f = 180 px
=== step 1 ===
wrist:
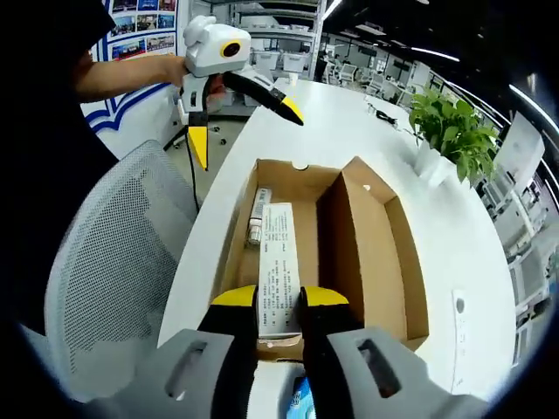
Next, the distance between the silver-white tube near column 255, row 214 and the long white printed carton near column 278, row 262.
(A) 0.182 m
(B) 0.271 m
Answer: A
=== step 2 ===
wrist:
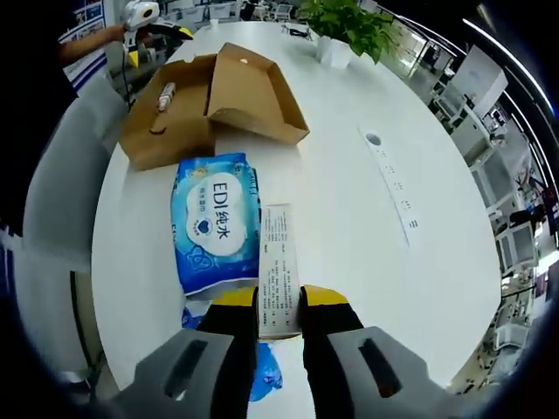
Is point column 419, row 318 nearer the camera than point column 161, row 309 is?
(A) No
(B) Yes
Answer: A
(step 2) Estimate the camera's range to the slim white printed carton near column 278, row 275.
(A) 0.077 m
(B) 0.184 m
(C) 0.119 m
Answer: C
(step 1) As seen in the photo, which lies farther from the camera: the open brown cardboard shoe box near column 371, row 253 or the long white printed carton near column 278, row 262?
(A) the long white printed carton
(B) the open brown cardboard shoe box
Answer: B
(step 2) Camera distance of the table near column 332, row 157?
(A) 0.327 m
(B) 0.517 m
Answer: A
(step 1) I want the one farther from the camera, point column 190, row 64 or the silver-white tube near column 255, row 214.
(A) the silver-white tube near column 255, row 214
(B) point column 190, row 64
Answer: A
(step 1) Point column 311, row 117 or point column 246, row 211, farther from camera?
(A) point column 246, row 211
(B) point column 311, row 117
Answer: B
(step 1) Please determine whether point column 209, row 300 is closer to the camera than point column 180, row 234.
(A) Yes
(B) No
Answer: A
